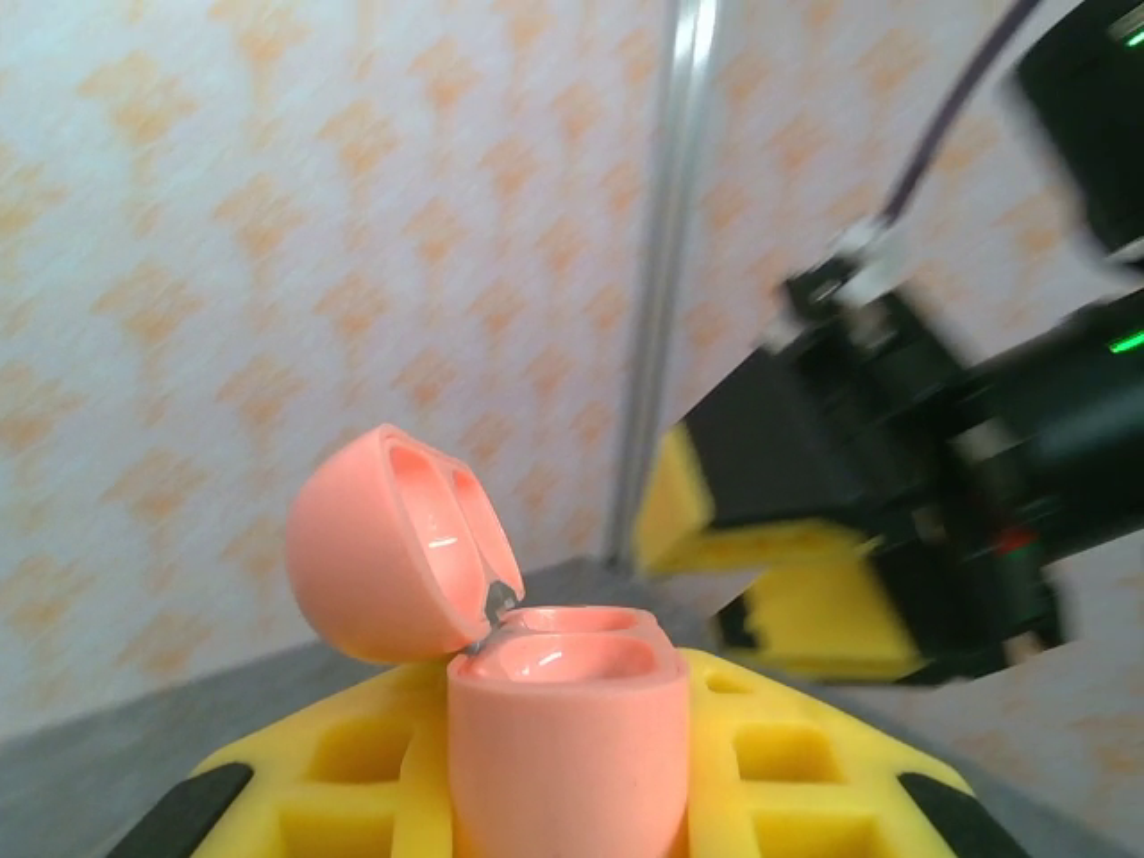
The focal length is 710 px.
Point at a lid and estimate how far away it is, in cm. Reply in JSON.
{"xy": [403, 571], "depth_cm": 6.1}
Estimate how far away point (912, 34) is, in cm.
56.8
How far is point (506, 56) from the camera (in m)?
0.58
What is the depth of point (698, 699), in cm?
7.3
